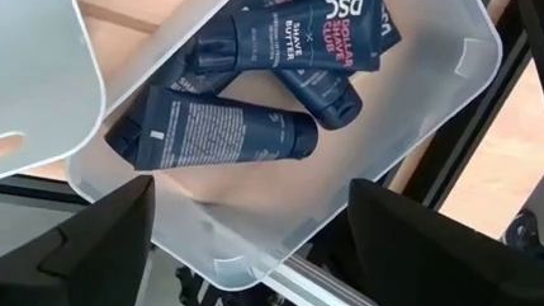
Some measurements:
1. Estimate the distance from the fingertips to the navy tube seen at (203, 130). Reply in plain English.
The navy tube seen at (203, 130) is 10.6 centimeters away.
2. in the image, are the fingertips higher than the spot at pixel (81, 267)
Yes.
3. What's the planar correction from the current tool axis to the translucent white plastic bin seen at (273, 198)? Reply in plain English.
The sideways and vertical offset from the gripper's axis to the translucent white plastic bin seen at (273, 198) is 3.0 centimeters to the right and 9.3 centimeters down.
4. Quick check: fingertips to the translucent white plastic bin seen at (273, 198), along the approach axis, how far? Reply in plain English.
15.3 centimeters from the fingertips.
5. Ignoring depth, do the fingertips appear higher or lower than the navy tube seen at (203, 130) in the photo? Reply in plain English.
The fingertips are lower in the photo.
